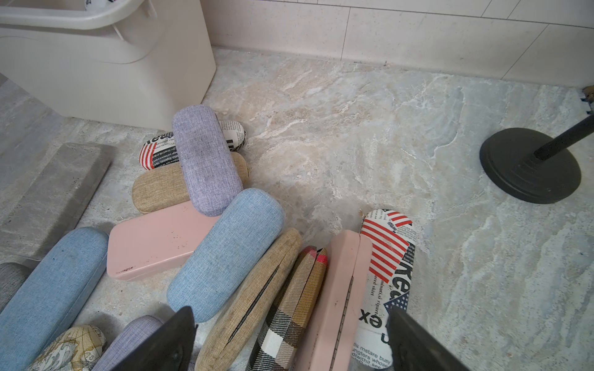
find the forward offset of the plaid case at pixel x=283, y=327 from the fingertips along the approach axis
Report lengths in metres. approximately 0.056m
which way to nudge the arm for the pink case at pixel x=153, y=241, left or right left
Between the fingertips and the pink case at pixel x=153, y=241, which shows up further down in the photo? the fingertips
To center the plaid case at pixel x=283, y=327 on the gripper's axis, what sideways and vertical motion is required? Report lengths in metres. left 0.005m, down 0.094m
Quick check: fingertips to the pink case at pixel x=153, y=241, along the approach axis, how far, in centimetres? approximately 14.6cm
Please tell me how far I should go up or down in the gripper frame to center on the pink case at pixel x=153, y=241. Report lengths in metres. down 0.074m
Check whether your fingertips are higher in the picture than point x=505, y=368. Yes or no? yes
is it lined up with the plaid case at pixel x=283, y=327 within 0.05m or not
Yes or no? no
